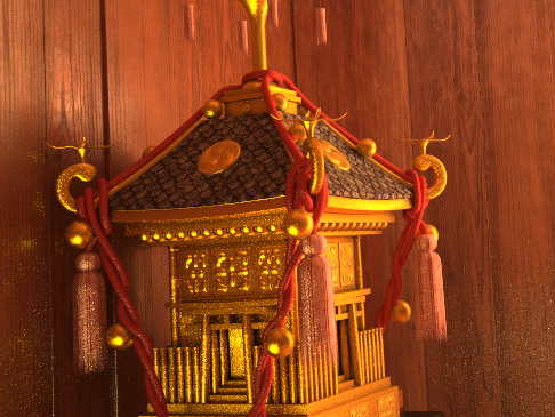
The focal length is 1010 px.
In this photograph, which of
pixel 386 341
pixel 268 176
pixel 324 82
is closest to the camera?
pixel 268 176

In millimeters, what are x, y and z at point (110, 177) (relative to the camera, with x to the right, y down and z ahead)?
(-346, -66, 2175)

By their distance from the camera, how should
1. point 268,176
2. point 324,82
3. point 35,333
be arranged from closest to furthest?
1. point 268,176
2. point 35,333
3. point 324,82

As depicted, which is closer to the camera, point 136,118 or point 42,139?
point 42,139

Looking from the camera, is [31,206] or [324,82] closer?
[31,206]

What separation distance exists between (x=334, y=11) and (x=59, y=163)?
1.32 m

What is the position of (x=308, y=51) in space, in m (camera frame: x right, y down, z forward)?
(0.09, -0.46, 2.95)

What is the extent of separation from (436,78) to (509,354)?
99 centimetres

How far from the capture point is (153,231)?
201 cm

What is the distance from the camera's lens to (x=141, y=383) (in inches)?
87.4

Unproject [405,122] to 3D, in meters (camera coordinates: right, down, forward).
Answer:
(0.45, -0.30, 3.54)

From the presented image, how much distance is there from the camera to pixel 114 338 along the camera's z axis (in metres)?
1.98

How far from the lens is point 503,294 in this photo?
134 inches

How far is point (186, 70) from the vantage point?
244cm

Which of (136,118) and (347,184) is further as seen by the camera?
(136,118)

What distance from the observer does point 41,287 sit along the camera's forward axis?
2.01 m

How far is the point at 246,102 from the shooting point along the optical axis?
6.83ft

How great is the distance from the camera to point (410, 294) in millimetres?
3472

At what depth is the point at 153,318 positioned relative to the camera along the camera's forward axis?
7.49 feet

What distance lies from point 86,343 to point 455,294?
178 cm

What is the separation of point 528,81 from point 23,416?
6.83ft

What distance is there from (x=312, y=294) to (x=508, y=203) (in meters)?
1.81

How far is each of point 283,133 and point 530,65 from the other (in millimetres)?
1707
